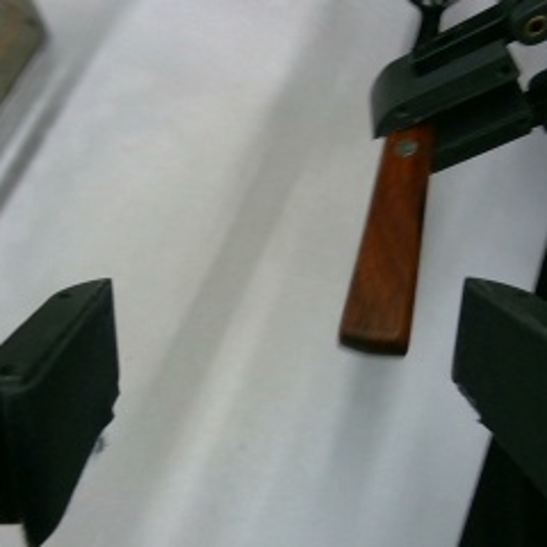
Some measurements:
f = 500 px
Query: Jaw opening for the dark wooden handle located at (377, 313)? Give it in centimeters.
Result: 1.4
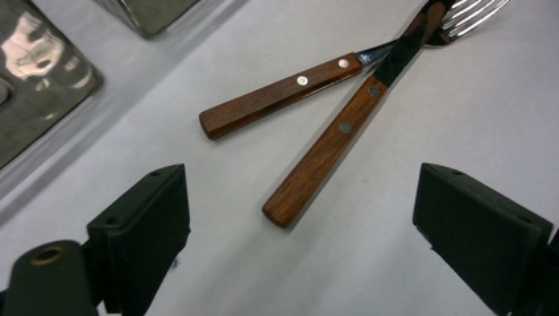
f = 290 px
Query: Jaw opening for the brown wooden handle located at (234, 115)? Give it in centimeters.
Result: 1.4
